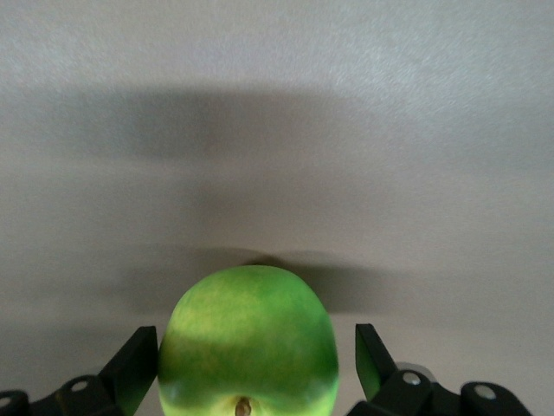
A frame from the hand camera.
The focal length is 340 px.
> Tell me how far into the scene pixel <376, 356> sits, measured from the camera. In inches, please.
About 4.7 inches from the camera.
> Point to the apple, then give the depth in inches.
<248, 351>, 4.8 inches
